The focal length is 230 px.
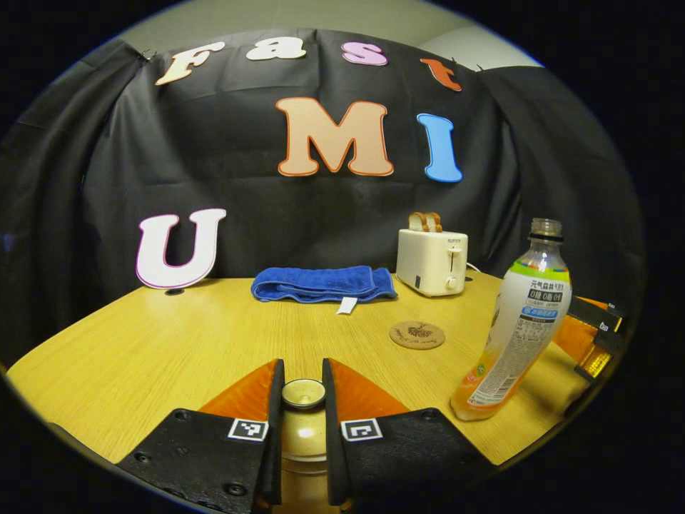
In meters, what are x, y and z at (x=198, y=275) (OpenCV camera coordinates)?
(-0.380, 0.055, 0.520)

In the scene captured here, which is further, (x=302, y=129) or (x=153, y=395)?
(x=302, y=129)

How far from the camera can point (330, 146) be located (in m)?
0.600

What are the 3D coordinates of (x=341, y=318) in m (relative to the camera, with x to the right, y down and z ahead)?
(0.000, 0.121, 0.389)

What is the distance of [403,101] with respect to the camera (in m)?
0.608

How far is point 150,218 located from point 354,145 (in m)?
0.697

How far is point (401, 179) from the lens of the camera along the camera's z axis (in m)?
0.660

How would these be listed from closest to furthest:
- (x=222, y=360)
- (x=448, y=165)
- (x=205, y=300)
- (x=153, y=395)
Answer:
(x=153, y=395), (x=222, y=360), (x=205, y=300), (x=448, y=165)

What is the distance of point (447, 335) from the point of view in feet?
1.004

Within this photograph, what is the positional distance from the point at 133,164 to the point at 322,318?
32.19 inches

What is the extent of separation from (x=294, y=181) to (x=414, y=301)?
480 millimetres

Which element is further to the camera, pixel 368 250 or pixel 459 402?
pixel 368 250

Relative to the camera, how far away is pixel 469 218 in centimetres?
70.1

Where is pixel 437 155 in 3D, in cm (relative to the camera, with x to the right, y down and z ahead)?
(33.4, -38.0, 65.9)

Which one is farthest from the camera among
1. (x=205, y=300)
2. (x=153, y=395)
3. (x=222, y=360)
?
(x=205, y=300)

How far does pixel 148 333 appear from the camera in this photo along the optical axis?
24.7cm

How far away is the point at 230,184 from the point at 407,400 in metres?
0.696

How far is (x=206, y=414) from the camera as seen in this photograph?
0.061 m

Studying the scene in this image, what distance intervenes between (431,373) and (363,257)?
498mm

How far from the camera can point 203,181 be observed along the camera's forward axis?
56.9 cm

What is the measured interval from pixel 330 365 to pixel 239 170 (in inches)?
25.44

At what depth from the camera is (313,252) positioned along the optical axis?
672 millimetres

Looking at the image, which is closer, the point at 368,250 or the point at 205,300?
the point at 205,300
